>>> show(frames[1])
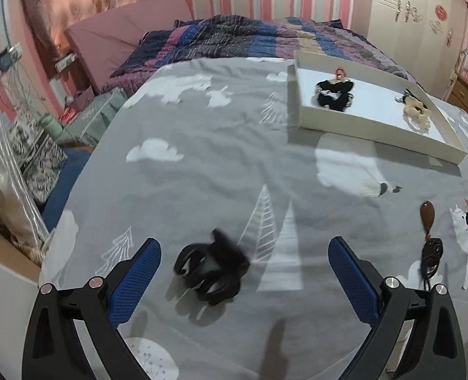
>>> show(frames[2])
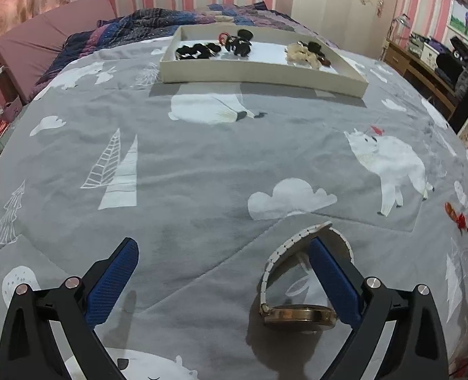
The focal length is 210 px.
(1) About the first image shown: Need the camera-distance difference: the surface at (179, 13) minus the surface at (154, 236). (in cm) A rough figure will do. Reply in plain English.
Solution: The camera's distance to the surface at (179, 13) is greater than its distance to the surface at (154, 236) by 157 centimeters.
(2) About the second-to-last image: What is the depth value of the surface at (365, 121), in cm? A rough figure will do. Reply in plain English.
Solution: The camera is separated from the surface at (365, 121) by 21 centimeters.
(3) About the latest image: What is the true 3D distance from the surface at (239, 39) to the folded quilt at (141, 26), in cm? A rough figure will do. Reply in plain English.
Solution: distance from the surface at (239, 39) to the folded quilt at (141, 26) is roughly 158 centimeters
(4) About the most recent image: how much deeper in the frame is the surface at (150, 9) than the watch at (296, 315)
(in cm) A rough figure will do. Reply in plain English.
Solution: Behind the watch at (296, 315), at a greater camera distance, sits the surface at (150, 9), by 111 centimeters.
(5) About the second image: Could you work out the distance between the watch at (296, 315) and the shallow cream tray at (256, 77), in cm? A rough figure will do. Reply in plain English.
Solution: The Euclidean distance from the watch at (296, 315) to the shallow cream tray at (256, 77) measures 28 centimeters.
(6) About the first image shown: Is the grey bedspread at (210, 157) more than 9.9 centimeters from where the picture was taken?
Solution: Yep
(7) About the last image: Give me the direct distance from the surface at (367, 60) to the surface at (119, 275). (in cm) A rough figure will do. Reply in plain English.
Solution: From the surface at (367, 60) to the surface at (119, 275) it is 75 centimeters.
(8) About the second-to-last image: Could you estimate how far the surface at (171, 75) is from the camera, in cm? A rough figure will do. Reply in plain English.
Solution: Relative to the camera, the surface at (171, 75) sits at a depth of 37 centimeters.
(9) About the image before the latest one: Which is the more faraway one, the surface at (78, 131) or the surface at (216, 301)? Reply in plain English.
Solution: Looking at the surface at (78, 131) and the surface at (216, 301), the one further back is the surface at (78, 131).
